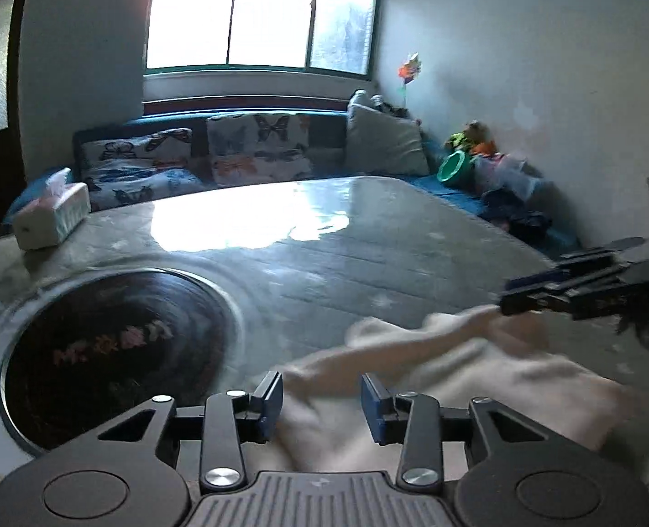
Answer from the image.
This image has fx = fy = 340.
- Tell me whether the round dark inset at pixel (115, 351) is closer to the camera than the grey quilted table cover at pixel (320, 269). (Y/N)
- Y
- Measure the straight-line distance from the grey quilted table cover at pixel (320, 269) to the cream-white garment at pixel (457, 378). [millimetres] Roughly is fine.
- 210 mm
- If you measured from the camera, would the spot at (216, 217) or the cream-white garment at pixel (457, 378) be closer?
- the cream-white garment at pixel (457, 378)
- I'd like the distance from the camera to the spot at (510, 133). [millimetres] Roughly is fine.
- 1901 mm
- How far back from the spot at (205, 334) is the spot at (477, 134) along the optical axis, in millimetres? Roughly is fine.
- 1848 mm
- I need the actual distance from the tissue box at pixel (53, 216) to the round dark inset at pixel (115, 351), not the on-screen one. [millimetres] Roughly is fine.
- 272 mm
